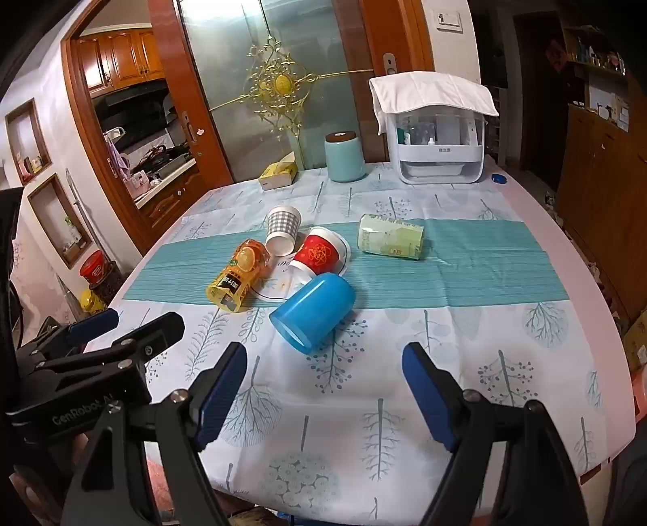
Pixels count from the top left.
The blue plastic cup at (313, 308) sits 298 mm from the camera.
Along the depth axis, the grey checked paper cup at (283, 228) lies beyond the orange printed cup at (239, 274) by 66 mm.
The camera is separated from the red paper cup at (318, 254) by 374 mm.
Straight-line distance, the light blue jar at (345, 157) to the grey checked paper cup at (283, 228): 318 mm.
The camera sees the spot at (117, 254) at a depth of 1299 mm.
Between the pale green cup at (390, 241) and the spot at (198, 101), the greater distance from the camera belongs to the spot at (198, 101).
